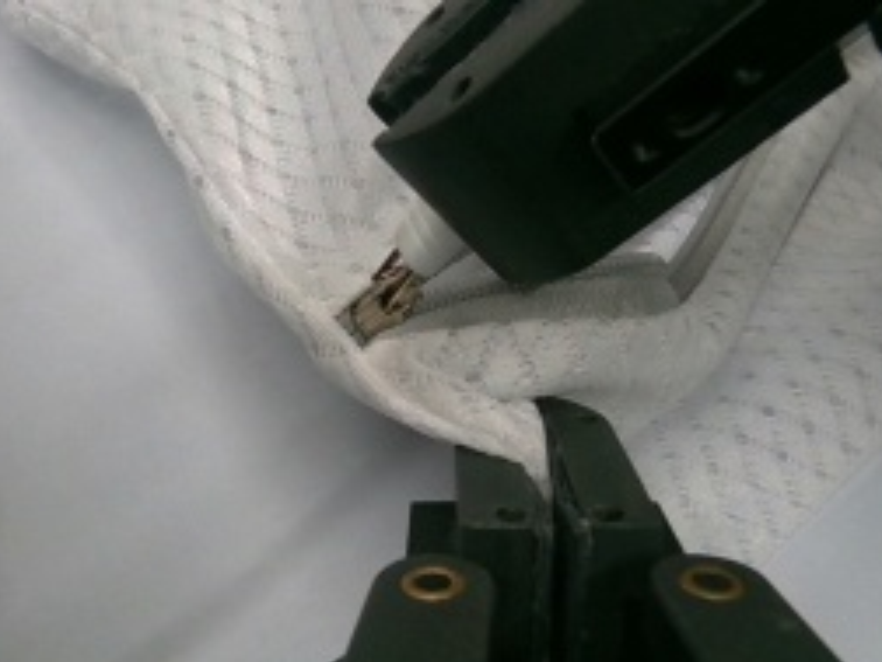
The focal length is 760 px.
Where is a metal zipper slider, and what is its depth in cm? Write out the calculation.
Location: (379, 306)
Endpoints: (354, 338), (410, 271)
Span in the image = √((410 − 354)² + (338 − 271)²) = 87 px
Actual span ≈ 1.0 cm
Depth = focal length × actual span / span in the image = 760 × 1.0 / 87 = 8.7 cm
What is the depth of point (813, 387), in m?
0.12
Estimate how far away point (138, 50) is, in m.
0.13
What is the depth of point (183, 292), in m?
0.13
